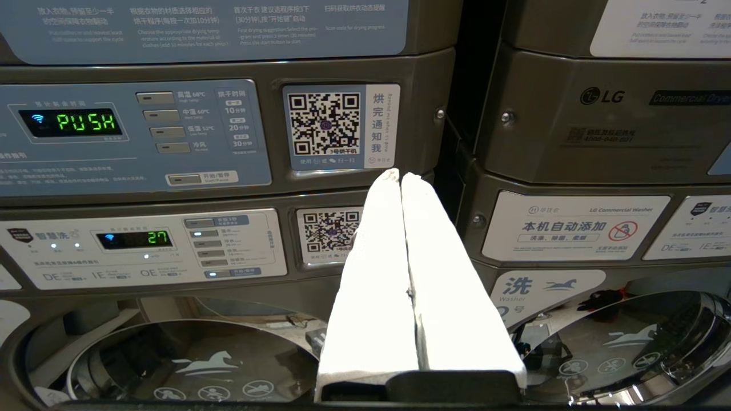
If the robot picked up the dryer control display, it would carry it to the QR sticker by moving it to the right in the frame.
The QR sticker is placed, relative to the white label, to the left in this shot.
